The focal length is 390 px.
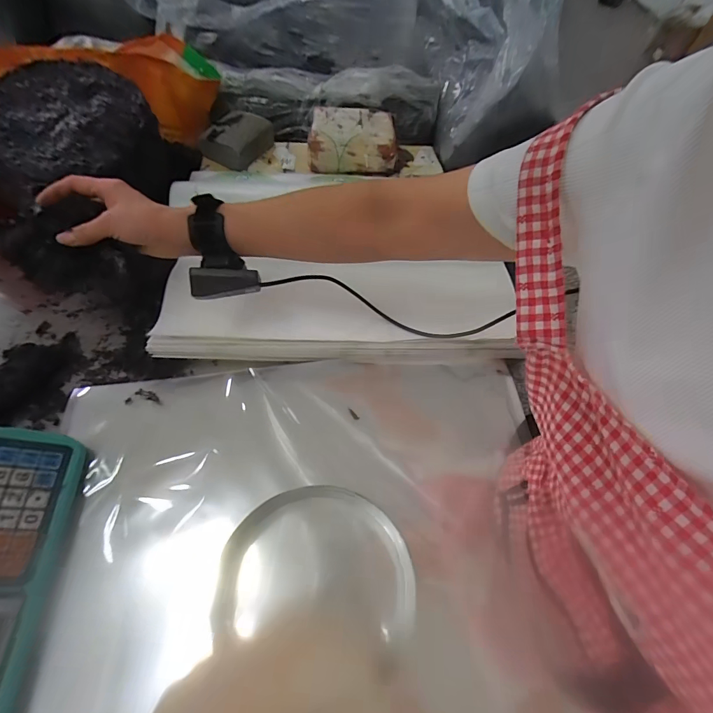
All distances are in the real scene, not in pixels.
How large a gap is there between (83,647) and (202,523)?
131 mm

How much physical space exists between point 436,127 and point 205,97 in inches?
16.85

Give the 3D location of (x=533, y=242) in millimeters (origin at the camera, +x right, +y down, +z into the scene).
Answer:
(111, -72, 243)

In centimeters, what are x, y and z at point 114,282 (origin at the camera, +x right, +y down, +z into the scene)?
(-32.4, -9.9, 52.0)

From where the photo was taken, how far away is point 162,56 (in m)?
0.676

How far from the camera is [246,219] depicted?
37.0 cm

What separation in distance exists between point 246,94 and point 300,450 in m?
0.698

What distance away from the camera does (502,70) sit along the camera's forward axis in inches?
22.93

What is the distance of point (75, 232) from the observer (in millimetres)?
385

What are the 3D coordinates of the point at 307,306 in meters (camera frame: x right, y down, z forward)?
(-0.065, -0.066, 0.515)

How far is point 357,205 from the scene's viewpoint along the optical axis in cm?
34.6

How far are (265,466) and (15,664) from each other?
25.3 centimetres

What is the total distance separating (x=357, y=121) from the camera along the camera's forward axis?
678 millimetres

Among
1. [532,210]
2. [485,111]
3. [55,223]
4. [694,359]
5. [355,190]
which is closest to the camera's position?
[694,359]

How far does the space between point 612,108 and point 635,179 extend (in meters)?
0.049

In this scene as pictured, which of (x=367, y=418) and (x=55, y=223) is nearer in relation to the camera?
(x=55, y=223)

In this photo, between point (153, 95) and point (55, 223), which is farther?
point (153, 95)

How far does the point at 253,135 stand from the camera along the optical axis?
0.650 m

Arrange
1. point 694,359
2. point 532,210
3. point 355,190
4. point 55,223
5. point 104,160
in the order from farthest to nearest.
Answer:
1. point 104,160
2. point 55,223
3. point 355,190
4. point 532,210
5. point 694,359

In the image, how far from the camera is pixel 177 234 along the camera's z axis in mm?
391

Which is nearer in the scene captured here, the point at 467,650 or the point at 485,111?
the point at 467,650

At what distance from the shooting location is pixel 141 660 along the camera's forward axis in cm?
35.1

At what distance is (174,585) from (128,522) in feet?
0.256
